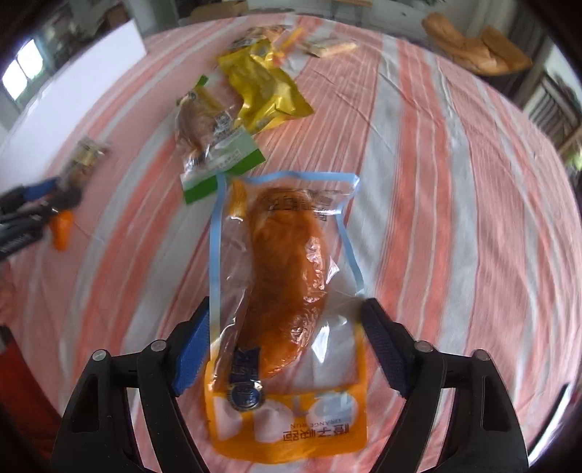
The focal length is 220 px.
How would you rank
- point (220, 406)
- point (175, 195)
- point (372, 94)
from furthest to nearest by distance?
point (372, 94)
point (175, 195)
point (220, 406)

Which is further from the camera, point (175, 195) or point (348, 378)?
point (175, 195)

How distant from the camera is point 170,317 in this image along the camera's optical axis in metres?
0.116

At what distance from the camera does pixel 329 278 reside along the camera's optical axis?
12.0 centimetres

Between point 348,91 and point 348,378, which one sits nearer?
point 348,378

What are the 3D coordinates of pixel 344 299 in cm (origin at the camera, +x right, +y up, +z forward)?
(3.1, -3.3, 11.8)

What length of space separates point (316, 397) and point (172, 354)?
0.078 m

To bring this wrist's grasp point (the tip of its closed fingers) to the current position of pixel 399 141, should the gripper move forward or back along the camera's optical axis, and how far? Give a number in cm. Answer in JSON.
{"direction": "forward", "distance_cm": 2.6}

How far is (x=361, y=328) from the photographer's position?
11.3cm

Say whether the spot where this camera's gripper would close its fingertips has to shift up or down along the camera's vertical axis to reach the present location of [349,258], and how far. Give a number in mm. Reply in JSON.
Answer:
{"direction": "up", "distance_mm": 26}

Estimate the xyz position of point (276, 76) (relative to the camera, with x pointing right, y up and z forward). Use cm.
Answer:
(-1.0, 14.0, 15.5)

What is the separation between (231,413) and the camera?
90mm

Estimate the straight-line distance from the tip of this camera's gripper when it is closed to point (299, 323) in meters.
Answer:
0.029

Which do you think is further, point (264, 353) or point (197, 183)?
point (197, 183)

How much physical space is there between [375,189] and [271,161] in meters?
0.073

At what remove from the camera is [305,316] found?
102 mm

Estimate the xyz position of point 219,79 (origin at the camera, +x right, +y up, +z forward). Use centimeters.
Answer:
(-7.7, 17.6, 19.2)

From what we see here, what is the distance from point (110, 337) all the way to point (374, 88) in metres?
0.320

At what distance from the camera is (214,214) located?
0.448ft

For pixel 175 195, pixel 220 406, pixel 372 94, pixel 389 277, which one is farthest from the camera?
pixel 372 94

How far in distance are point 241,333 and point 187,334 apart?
3.1 centimetres

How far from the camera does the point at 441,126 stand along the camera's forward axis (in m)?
0.164

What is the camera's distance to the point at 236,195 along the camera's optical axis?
132 millimetres

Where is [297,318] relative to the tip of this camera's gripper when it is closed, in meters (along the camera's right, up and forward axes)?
(0.003, 0.000, -0.029)

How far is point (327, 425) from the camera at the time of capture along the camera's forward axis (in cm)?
8.7

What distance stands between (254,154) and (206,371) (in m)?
0.136
